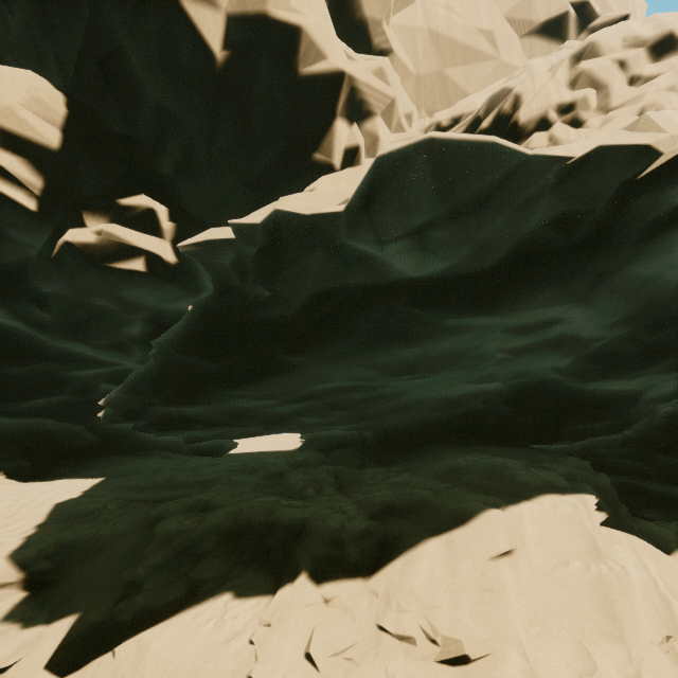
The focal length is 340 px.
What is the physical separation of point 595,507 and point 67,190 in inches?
597

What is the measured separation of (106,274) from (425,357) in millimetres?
8978

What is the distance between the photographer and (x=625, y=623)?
447cm

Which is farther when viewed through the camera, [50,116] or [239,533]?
[50,116]

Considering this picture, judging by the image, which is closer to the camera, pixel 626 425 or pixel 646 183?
pixel 646 183

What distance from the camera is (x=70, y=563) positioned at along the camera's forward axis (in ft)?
22.9

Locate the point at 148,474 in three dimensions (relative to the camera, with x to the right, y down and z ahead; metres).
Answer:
(-6.46, 4.59, 11.52)

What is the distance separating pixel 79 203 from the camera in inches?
367

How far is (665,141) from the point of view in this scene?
13.6 ft

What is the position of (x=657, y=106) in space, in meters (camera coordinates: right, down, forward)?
(6.46, -4.72, 6.88)

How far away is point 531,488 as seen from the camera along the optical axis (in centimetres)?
743

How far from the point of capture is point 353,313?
532 cm

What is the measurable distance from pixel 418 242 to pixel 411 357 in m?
3.25

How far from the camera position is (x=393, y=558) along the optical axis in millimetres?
6070

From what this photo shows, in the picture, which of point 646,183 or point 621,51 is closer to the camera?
point 646,183

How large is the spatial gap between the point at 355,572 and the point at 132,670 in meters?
3.42

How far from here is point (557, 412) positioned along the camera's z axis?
11031mm

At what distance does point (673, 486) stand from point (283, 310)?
1750cm

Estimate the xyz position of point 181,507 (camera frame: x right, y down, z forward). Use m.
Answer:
(-3.88, 4.17, 8.37)

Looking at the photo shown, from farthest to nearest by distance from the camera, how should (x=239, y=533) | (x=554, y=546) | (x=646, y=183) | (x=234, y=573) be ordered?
(x=239, y=533) → (x=234, y=573) → (x=554, y=546) → (x=646, y=183)

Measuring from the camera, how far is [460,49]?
48.2ft

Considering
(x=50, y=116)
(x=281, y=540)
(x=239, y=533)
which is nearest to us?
(x=281, y=540)

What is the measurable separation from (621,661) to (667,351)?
6447mm
